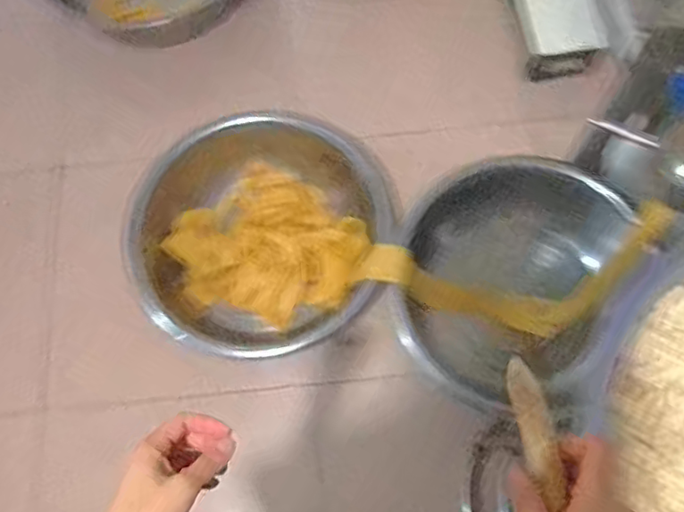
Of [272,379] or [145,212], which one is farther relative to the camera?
[145,212]

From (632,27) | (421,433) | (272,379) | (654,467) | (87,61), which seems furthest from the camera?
(87,61)

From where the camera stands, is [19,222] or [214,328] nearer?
[214,328]

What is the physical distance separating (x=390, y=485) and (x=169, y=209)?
797mm

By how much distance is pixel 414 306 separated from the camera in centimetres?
133.6

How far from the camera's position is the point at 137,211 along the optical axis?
4.567ft

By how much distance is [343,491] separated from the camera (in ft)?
4.34

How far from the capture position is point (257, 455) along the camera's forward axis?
1177mm

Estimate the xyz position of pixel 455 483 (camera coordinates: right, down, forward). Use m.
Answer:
(0.244, 0.489, 1.319)

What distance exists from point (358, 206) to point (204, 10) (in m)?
0.80

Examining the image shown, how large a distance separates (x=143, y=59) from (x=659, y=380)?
1694mm

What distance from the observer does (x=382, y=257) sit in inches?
52.17

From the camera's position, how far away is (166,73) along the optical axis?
5.994ft

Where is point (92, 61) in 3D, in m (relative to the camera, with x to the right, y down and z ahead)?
(-0.730, -0.570, 1.799)

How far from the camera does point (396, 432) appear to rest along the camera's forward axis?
4.397 ft

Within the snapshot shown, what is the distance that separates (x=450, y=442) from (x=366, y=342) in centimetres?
28.3

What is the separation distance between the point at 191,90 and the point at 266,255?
732mm

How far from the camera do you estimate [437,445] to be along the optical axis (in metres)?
1.33

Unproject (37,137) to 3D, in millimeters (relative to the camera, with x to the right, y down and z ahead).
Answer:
(-908, -352, 1832)

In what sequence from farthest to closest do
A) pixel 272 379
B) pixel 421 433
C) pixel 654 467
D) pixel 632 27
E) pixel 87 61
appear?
pixel 87 61 > pixel 632 27 > pixel 421 433 > pixel 272 379 > pixel 654 467

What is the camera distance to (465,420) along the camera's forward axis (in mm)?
1329

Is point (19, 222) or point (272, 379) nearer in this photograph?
point (272, 379)

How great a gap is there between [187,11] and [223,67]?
180mm
